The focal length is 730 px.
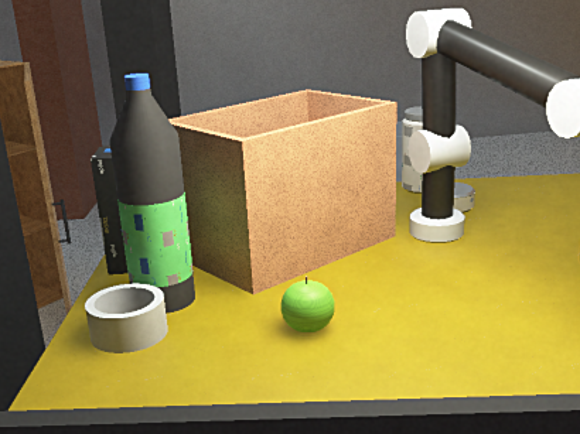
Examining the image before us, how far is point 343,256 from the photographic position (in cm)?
112.4

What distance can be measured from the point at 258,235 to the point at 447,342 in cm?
29.3

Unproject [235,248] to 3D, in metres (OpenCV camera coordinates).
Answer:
(-0.076, 0.044, 1.019)

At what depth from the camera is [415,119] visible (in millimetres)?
1353

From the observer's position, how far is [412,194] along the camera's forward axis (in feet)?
4.589

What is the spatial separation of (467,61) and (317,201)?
0.283 metres

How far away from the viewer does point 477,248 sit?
3.730ft

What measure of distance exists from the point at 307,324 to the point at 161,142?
28.8cm

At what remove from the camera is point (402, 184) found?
142.3cm

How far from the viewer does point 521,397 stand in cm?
52.1

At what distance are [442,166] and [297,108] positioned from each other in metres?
0.271

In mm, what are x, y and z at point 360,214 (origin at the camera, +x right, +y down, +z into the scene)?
(108, -4, 1128)

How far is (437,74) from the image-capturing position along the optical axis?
1096 millimetres

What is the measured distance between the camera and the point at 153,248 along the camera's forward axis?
940 millimetres

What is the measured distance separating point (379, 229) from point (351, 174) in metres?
0.123

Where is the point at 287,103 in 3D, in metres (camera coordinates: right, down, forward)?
(-0.004, -0.190, 1.230)

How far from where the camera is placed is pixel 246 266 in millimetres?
1009
